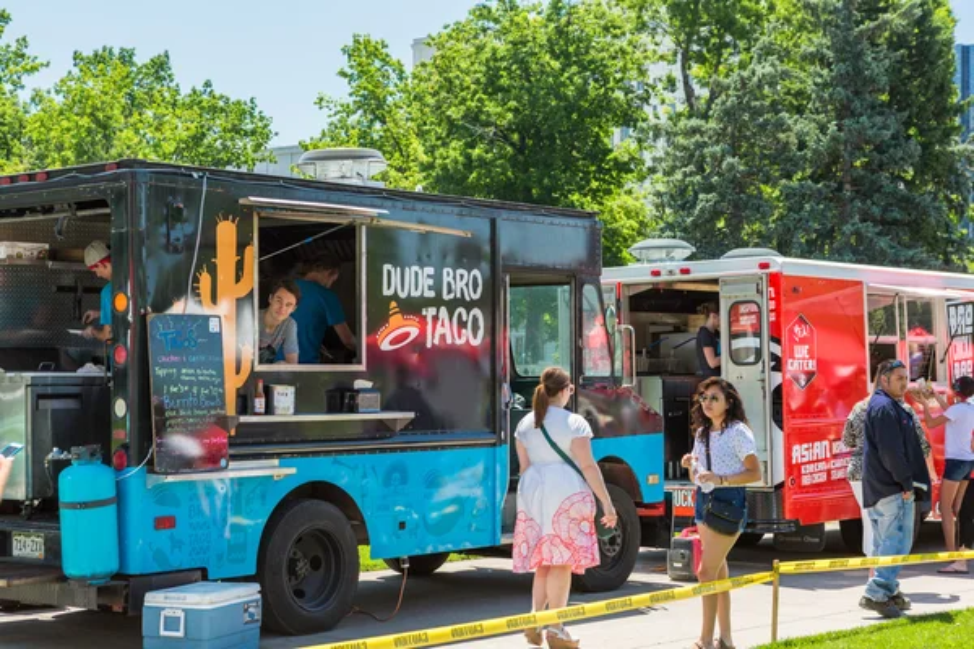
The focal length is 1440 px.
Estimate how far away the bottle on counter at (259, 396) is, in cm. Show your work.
Endpoints: (259, 378), (259, 414)
Physical size ≈ 22.7 cm
Size in the image = 414 - 378 = 36 px
Distance from the camera = focal length × physical size / size in the image = 1440 × 22.7 / 36 = 908.0 cm
